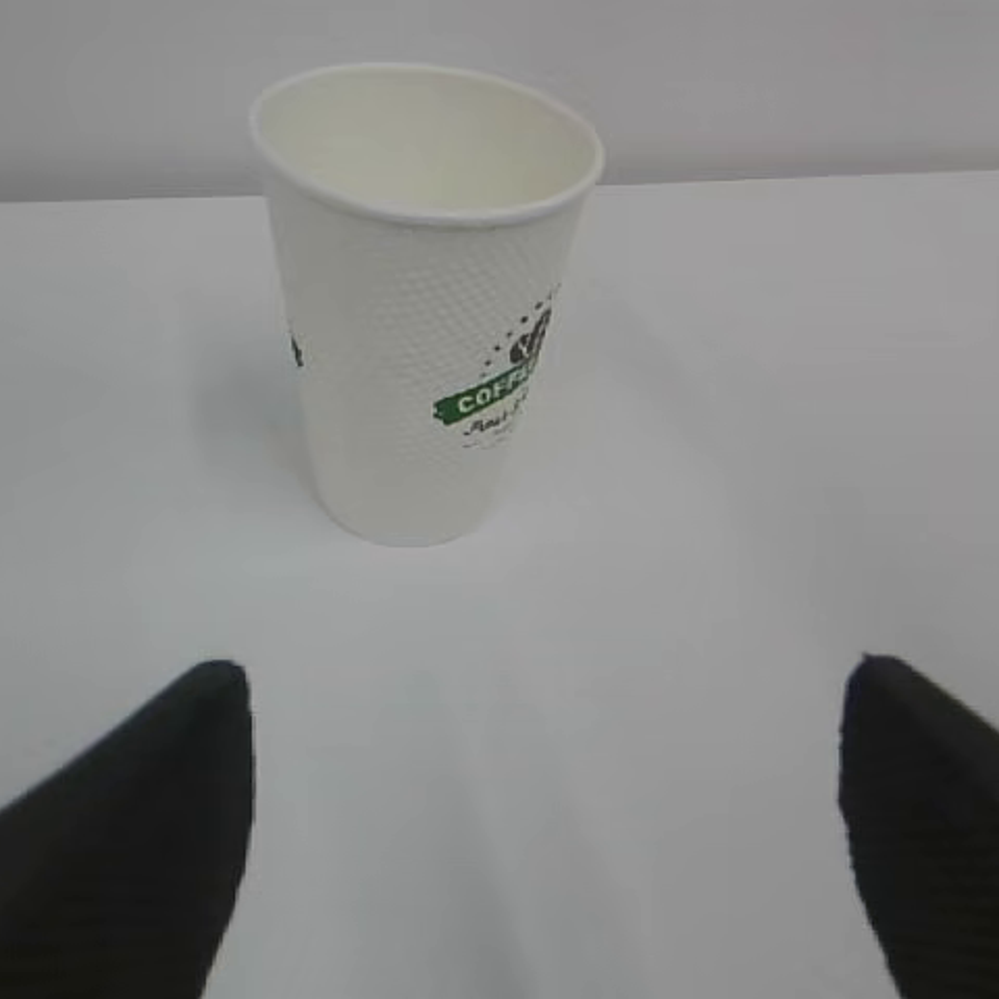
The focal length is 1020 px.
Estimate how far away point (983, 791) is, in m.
0.084
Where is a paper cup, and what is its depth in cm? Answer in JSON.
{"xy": [421, 313], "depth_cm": 24.0}
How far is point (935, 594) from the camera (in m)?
0.317
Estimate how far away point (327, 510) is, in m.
0.312
